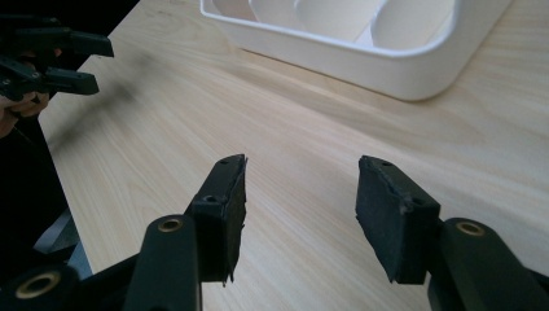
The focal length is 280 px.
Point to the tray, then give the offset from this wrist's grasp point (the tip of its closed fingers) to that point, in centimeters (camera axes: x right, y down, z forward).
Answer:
(363, 55), offset (3.9, -6.0, 3.8)

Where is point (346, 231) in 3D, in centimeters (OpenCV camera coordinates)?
(4.1, 4.3, 15.8)

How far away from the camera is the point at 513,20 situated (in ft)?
0.554

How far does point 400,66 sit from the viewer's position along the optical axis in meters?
0.141

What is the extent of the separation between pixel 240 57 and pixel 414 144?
0.192 metres

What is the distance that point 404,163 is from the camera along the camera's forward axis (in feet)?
0.527

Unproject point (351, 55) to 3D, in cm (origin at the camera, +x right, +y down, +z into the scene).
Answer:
(4.4, -5.7, 15.9)

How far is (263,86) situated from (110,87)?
27.6cm

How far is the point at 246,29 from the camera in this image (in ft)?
0.712

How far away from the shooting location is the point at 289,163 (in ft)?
0.648

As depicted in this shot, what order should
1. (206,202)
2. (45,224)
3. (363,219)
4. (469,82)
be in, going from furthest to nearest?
1. (45,224)
2. (469,82)
3. (363,219)
4. (206,202)

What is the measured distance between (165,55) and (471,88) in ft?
1.127

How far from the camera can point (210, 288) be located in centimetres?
18.2

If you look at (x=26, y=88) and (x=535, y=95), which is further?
(x=26, y=88)

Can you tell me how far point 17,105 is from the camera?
32.7cm

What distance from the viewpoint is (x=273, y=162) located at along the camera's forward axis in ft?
0.670

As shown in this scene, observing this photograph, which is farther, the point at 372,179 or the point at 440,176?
the point at 440,176

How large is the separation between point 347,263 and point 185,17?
0.384 m
